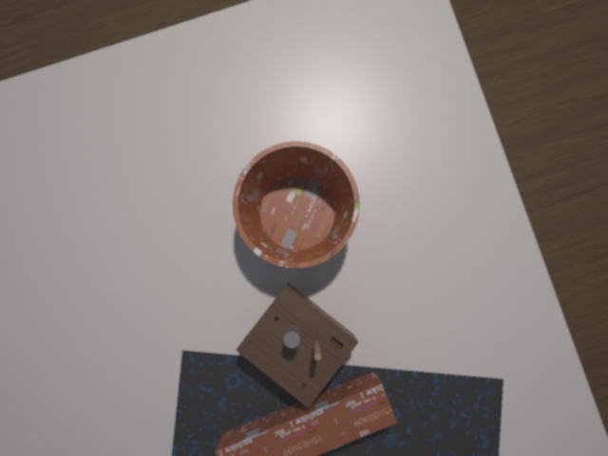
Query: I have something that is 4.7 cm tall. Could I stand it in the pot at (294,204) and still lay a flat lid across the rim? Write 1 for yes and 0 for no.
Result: 1
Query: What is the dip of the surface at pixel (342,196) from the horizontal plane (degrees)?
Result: 81
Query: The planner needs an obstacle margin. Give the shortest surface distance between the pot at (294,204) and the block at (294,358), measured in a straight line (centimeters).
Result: 2.2
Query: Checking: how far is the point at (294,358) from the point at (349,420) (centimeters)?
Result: 8.0
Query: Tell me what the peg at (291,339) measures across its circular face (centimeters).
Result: 1.4
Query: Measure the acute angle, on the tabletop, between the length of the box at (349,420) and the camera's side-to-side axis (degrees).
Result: 22
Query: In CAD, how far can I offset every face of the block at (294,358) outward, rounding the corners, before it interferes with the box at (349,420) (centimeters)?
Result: 0.6
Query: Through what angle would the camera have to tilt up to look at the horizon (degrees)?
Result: 87
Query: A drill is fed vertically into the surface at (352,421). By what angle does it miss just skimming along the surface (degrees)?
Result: 90
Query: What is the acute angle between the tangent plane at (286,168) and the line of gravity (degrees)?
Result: 9
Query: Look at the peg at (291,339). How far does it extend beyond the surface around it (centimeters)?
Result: 4.0
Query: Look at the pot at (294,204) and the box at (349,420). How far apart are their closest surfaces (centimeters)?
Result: 13.5
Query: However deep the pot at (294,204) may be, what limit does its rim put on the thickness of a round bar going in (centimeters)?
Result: 10.7
